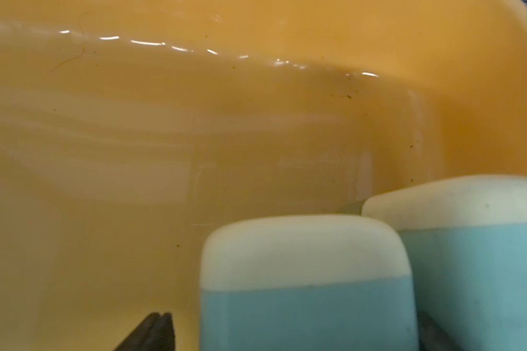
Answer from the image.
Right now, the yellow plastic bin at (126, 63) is 13.3 cm from the gripper tips.
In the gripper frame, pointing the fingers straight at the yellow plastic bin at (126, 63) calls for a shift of 7.8 cm left and 5.0 cm up.
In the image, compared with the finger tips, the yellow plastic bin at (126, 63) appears higher.
